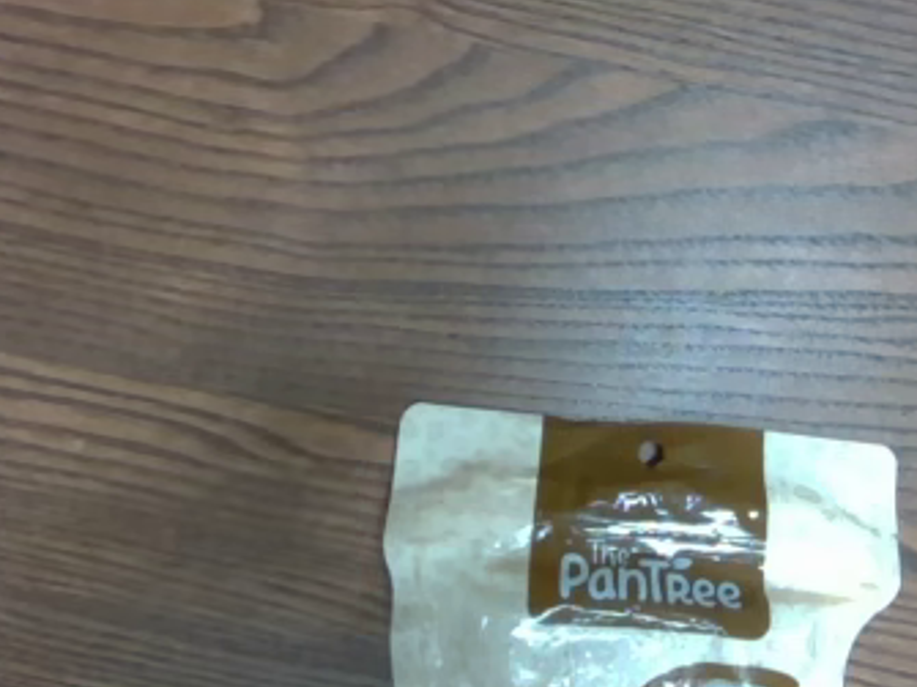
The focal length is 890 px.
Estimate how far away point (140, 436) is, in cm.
27.5
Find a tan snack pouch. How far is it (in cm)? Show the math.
Location: (650, 567)
Endpoints: (392, 662), (844, 662)
Apparent size = 844 − 392 = 452 px
Real size ≈ 14.0 cm
Distance from the camera = focal length × real size / apparent size = 890 × 14.0 / 452 = 27.6 cm
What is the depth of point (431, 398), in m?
0.276
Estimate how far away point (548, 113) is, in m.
0.271
